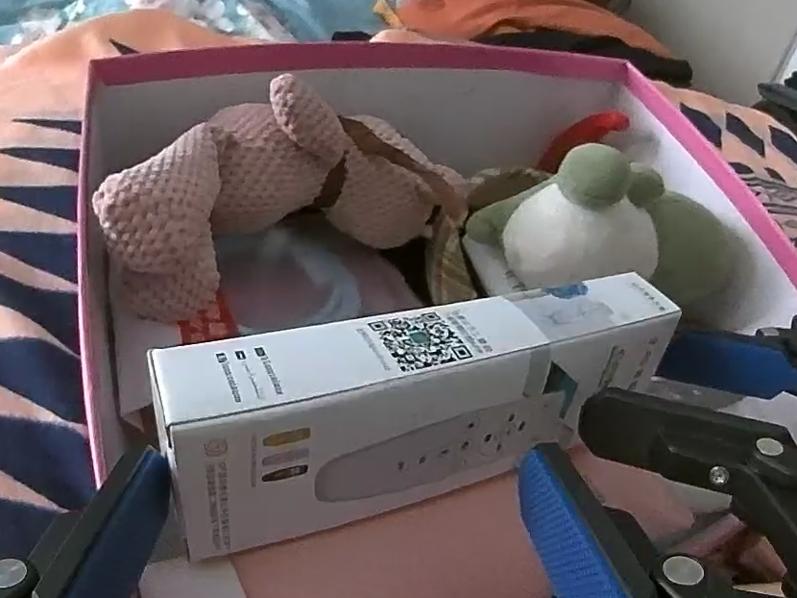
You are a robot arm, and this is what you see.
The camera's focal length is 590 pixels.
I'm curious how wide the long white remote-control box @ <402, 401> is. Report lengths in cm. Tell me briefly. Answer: It's about 4.5 cm across.
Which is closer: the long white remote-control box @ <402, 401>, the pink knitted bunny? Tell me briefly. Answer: The long white remote-control box is closest.
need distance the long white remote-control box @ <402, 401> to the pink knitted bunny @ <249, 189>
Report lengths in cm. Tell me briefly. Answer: Estimated: 13.3 cm.
